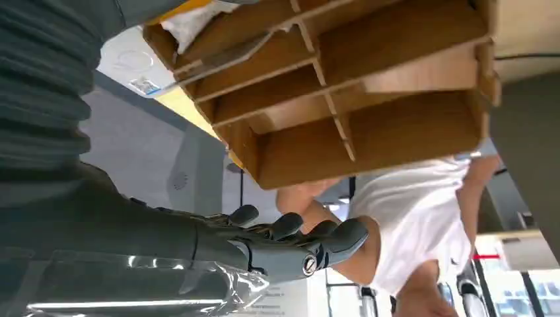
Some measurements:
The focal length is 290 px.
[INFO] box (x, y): (396, 125)
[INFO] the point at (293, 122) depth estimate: 11.8 in.
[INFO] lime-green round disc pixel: No lime-green round disc in view.
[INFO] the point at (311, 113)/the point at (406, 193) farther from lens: The point at (406, 193).
